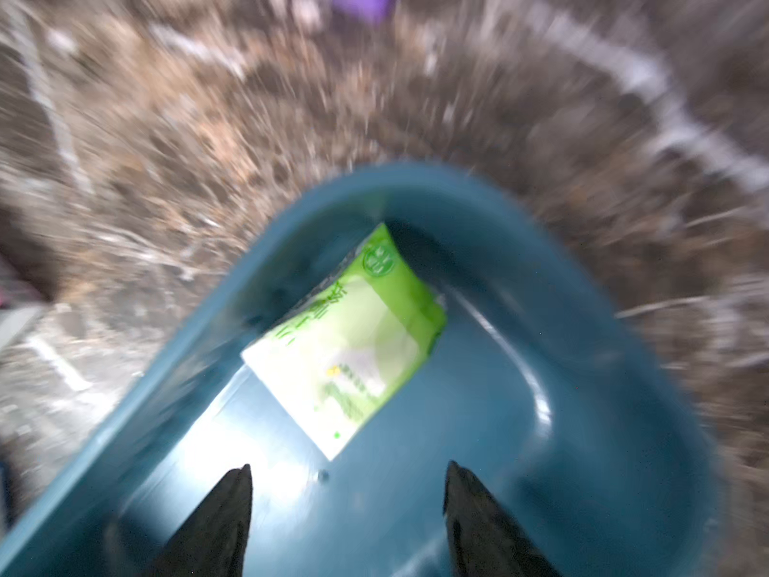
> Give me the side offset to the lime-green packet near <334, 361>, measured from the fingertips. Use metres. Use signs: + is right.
-0.005
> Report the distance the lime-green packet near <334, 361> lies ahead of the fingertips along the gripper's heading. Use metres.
0.036
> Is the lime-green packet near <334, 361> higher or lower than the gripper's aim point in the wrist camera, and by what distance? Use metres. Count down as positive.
-0.013
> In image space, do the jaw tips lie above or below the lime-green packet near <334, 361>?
below
